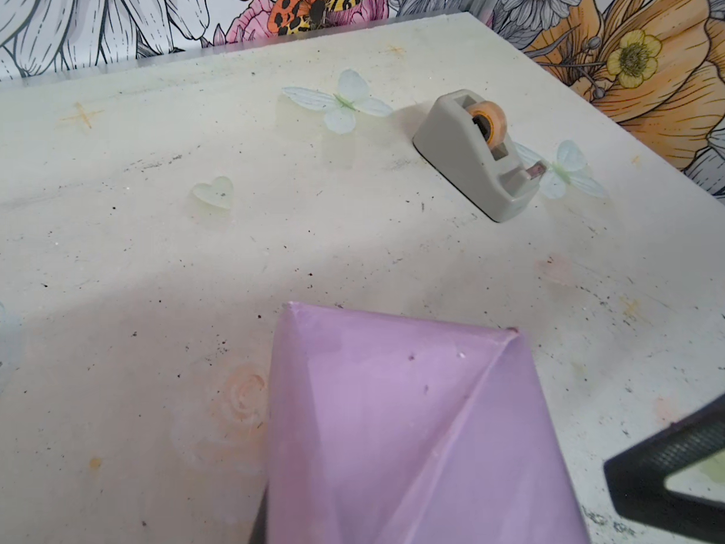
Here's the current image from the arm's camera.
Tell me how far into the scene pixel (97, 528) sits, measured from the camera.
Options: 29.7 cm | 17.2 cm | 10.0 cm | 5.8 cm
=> 17.2 cm
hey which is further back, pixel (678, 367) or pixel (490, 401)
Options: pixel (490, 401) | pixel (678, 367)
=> pixel (678, 367)
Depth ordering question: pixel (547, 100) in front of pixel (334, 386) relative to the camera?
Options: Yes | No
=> No
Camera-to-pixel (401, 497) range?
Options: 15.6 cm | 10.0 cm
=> 10.0 cm
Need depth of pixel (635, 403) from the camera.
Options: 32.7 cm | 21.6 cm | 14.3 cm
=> 32.7 cm
